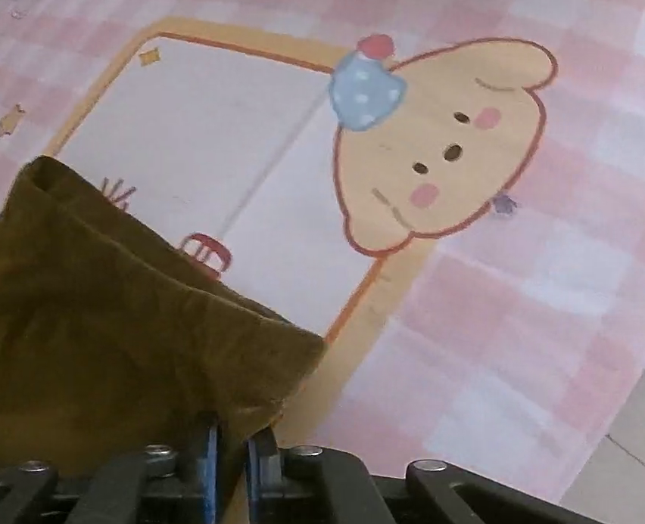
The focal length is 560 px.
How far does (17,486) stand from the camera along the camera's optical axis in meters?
0.07

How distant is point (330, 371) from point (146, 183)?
12.2 centimetres

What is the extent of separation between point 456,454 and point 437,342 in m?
0.03

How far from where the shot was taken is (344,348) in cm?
17.1

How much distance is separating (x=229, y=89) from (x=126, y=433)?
0.15 meters

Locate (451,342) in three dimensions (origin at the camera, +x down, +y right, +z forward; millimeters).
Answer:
(23, 38, 160)

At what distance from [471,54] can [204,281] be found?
13.0 cm

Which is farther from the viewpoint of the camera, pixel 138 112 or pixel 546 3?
pixel 138 112

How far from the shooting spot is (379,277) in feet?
0.58

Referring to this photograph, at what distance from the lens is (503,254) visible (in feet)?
0.54

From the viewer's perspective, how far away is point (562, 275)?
15.6 cm

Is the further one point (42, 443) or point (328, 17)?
point (328, 17)

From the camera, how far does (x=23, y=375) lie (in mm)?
203

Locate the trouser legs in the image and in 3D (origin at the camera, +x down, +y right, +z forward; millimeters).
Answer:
(64, 332), at (27, -100, 204)

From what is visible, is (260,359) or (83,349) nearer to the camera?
(260,359)

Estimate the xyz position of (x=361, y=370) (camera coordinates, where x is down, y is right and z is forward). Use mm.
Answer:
(32, 12, 166)

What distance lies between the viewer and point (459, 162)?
184mm

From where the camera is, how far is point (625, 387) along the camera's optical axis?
5.38 inches
